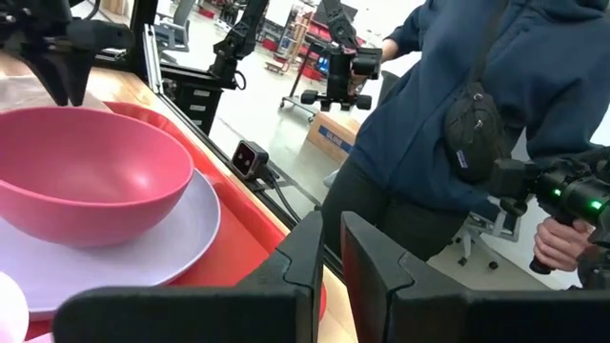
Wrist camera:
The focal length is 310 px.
Does aligning the hand with the bowl at pixel (96, 171) involve moving right? Return a boolean.
=> false
Does aligning the hand with the plate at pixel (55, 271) involve moving right? Return a boolean.
=> false
What depth would a depth sensor at the camera report for the plate in cm?
=> 23.9 centimeters
